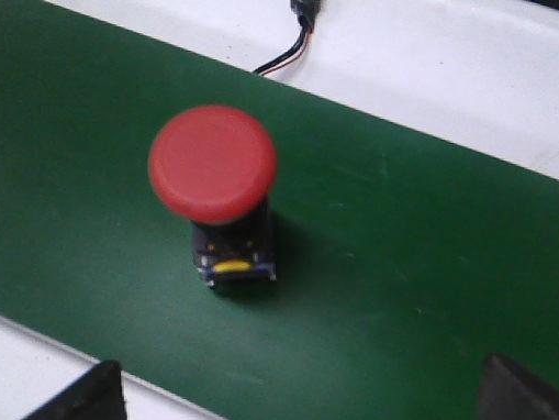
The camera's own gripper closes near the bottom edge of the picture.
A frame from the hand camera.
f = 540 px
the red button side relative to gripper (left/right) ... left
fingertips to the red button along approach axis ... 6.2 centimeters
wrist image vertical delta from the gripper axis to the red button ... up: 4.1 centimeters
